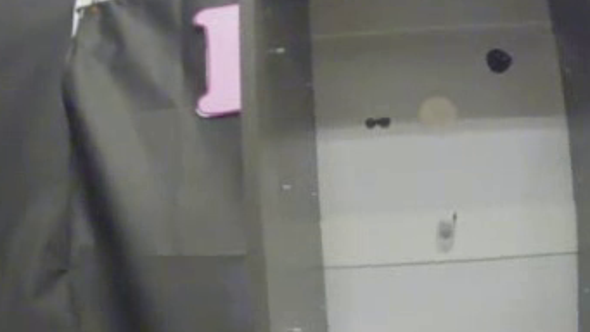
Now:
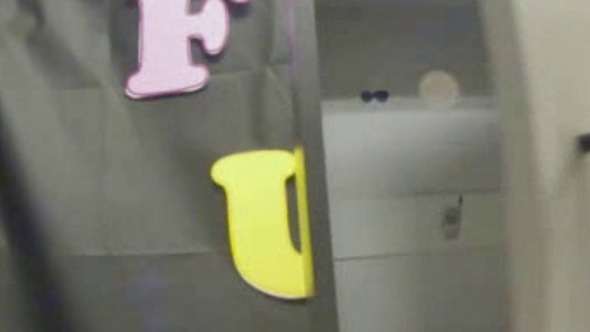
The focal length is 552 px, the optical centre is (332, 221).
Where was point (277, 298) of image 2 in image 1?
hidden
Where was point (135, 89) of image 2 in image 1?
[204, 108]
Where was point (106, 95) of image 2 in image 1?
[180, 115]
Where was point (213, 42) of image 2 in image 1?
hidden
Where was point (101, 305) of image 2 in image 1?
[170, 297]
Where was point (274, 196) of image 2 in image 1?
hidden
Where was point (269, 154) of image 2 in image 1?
hidden
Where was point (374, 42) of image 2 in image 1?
[378, 72]
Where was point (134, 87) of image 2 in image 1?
[203, 107]
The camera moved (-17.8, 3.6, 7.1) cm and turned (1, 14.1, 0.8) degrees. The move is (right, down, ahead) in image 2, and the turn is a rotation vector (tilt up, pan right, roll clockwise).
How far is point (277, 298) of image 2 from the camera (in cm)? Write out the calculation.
Same point in image 1: hidden, so can't triangulate
Depth ≈ 93.3 cm
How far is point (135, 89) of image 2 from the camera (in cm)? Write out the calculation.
Same point in image 1: (204, 108)
Lens distortion: too large to triangulate
Depth ≈ 100.2 cm
